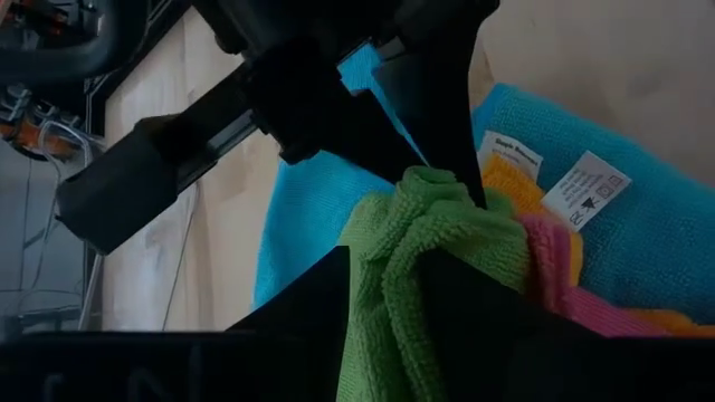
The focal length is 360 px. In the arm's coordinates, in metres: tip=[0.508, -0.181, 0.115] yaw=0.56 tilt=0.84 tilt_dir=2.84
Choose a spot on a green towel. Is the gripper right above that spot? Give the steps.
Green towel: at (401, 274)
Where the gripper would land: (393, 267)
Gap right in the picture ≈ 0.006 m
Gap up in the picture ≈ -0.003 m
Picture right, in the arm's axes = (cos(yaw), sin(yaw)) = (cos(0.56), sin(0.56)) = (0.847, 0.531)
Picture up, in the arm's axes = (-sin(yaw), cos(yaw)) = (-0.531, 0.847)
Move = gap right × picture right + gap up × picture up = 0.006 × (0.847, 0.531) + (-0.003) × (-0.531, 0.847) = (0.007, 0.001) m
New position = tip + move = (0.508, -0.181) + (0.007, 0.001) = (0.515, -0.180) m
Distance to move = √(0.007² + 0.001²) = 0.007 m
Lined up (within 0.02 m)? 0.007 < 0.02, so yes
